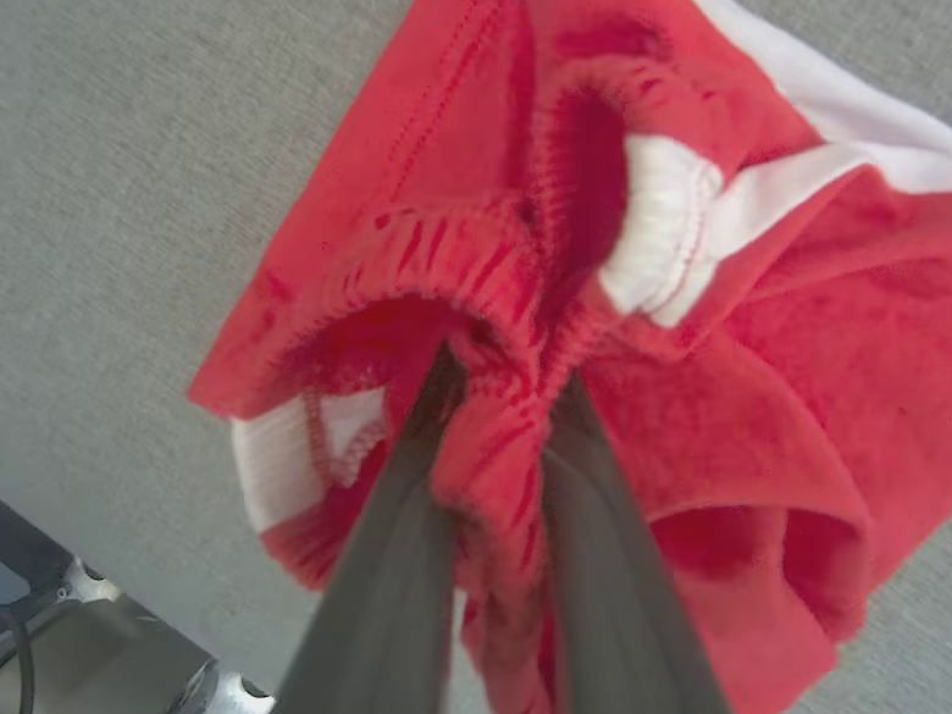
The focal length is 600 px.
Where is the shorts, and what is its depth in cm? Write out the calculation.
Location: (797, 338)
Opposite edges: (324, 155), (933, 532)
Apparent span = √((933 - 324)² + (532 - 155)²) = 716 px
Physical span ≈ 17.0 cm
Distance from the camera = focal length · physical span / apparent span = 600 · 17.0 / 716 = 14.2 cm
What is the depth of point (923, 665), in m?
0.15
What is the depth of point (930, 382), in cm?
13.3
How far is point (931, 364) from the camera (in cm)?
13.3
